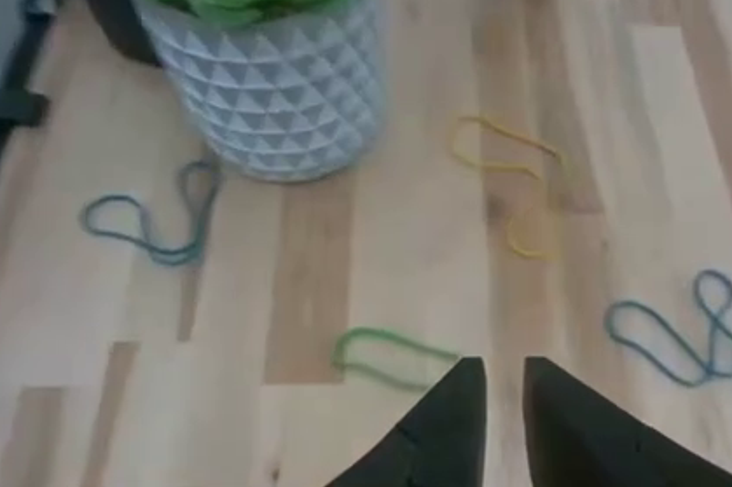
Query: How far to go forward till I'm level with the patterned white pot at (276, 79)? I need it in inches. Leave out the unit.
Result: 8.6
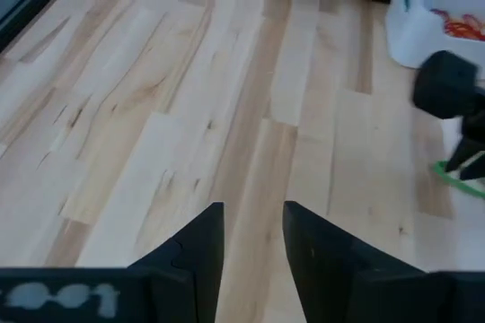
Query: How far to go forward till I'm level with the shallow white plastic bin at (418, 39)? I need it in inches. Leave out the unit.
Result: 12.4
